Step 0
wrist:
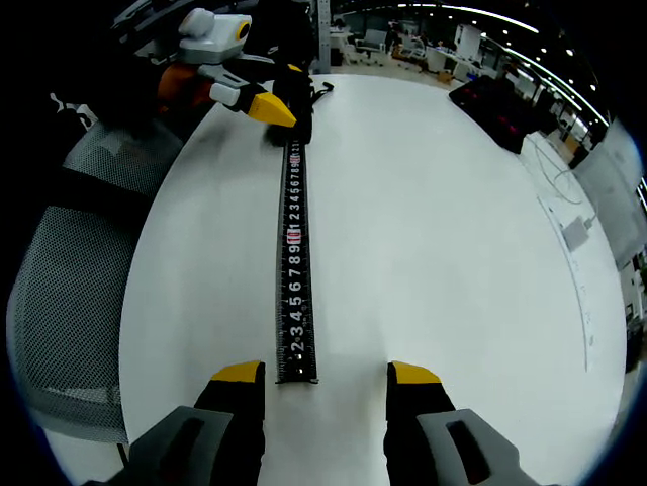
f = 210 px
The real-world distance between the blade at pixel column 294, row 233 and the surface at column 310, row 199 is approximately 47 mm.
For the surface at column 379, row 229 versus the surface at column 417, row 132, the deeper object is the surface at column 417, row 132.
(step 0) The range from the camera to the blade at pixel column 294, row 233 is 163 mm.
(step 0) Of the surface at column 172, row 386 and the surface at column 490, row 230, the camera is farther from the surface at column 490, row 230.
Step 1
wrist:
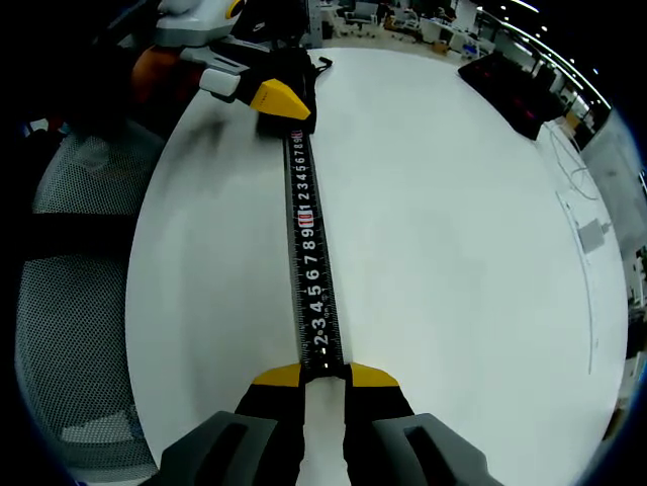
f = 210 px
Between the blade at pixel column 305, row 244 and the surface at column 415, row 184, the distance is 109 mm.
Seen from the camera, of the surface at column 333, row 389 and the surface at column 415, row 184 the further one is the surface at column 415, row 184.
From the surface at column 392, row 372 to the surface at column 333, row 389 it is 40 mm.
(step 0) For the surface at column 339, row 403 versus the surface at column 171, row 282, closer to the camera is the surface at column 339, row 403.
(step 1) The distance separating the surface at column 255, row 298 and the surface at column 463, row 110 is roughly 358 mm.
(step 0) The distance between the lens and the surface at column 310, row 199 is 191 mm.
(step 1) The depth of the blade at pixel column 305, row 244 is 134 mm.
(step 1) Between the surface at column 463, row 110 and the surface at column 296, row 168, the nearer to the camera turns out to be the surface at column 296, row 168.
